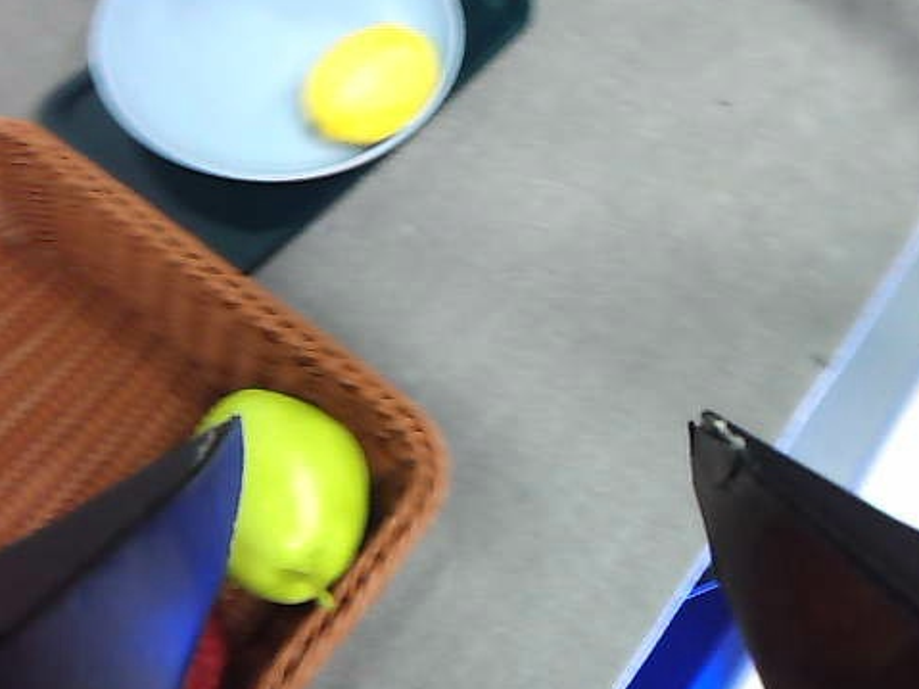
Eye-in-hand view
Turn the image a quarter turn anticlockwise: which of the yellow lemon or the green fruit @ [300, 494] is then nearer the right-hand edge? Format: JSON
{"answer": "the green fruit"}
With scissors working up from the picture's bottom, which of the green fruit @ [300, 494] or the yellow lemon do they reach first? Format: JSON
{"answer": "the green fruit"}
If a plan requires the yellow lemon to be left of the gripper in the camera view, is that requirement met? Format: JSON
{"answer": "yes"}
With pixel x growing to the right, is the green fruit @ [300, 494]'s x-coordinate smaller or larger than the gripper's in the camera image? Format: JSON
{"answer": "smaller"}
